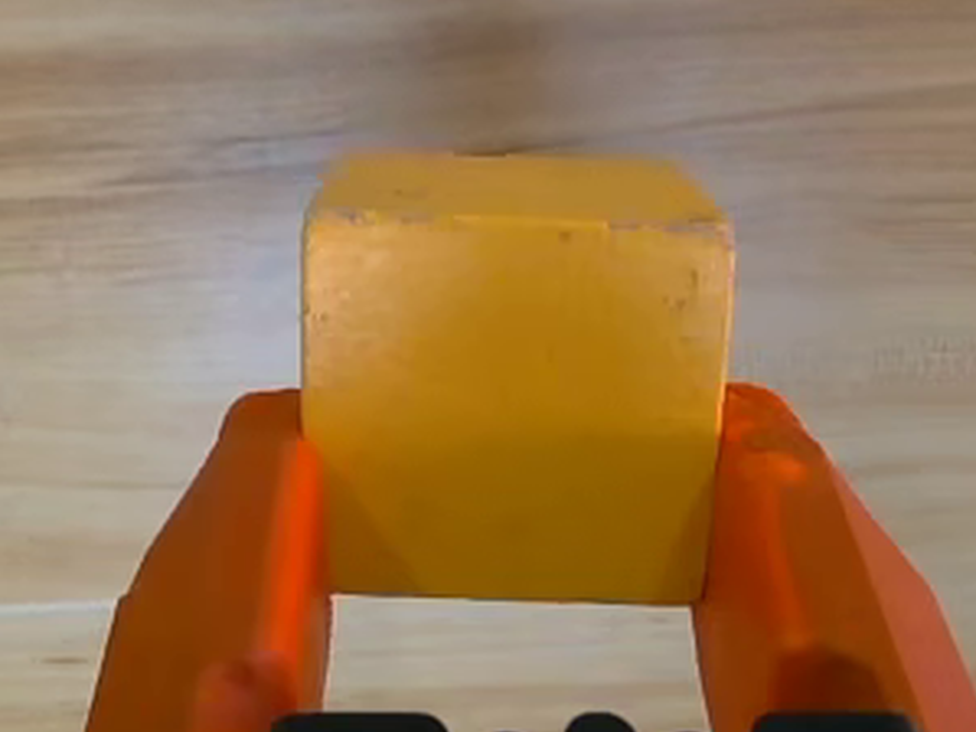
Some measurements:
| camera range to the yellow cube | 4.9 in. |
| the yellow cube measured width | 1.6 in. |
